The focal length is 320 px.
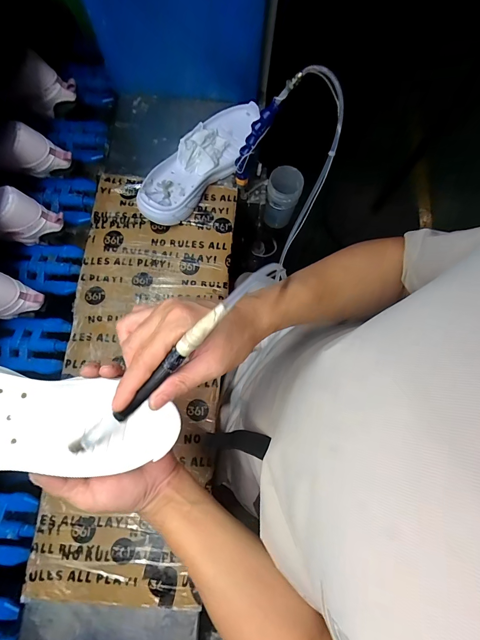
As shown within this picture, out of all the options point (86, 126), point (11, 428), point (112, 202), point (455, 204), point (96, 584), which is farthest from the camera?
point (455, 204)

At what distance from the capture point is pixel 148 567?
0.43 meters

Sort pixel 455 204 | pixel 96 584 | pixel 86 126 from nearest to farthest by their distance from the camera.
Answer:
pixel 96 584
pixel 86 126
pixel 455 204

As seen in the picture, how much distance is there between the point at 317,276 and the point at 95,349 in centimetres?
36.7

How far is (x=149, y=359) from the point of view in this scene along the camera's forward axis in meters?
0.25

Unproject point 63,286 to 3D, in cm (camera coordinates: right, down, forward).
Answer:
(-31.3, -5.9, 56.5)

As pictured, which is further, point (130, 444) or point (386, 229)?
point (386, 229)

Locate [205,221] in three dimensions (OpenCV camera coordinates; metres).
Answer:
(-0.061, -0.176, 0.573)

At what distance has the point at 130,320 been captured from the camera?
0.925ft

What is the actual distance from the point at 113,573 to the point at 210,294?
42.5cm

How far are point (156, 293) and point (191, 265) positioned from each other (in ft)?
0.25

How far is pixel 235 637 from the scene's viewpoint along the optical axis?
0.972 ft

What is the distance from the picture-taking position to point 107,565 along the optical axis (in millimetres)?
431

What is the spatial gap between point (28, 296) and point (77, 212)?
190 mm

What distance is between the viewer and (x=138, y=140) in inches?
24.20

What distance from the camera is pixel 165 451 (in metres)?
0.31

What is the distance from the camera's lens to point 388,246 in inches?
14.42

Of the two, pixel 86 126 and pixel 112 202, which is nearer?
pixel 112 202

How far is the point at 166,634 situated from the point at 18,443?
0.36 metres

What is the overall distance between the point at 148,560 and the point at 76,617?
115mm

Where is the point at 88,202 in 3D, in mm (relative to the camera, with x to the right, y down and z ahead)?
(-282, -218, 598)

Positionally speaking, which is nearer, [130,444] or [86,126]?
[130,444]

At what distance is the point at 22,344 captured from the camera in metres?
0.54
